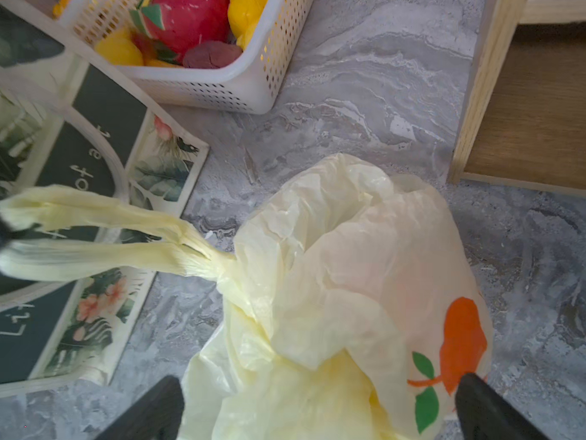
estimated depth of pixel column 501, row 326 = 22 cm
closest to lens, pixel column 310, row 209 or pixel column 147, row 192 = pixel column 310, row 209
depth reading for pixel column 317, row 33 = 40 cm
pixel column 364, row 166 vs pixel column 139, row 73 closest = pixel column 364, row 166
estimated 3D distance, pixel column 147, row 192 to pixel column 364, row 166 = 27 cm
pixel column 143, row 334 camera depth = 35 cm
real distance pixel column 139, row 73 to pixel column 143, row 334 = 27 cm
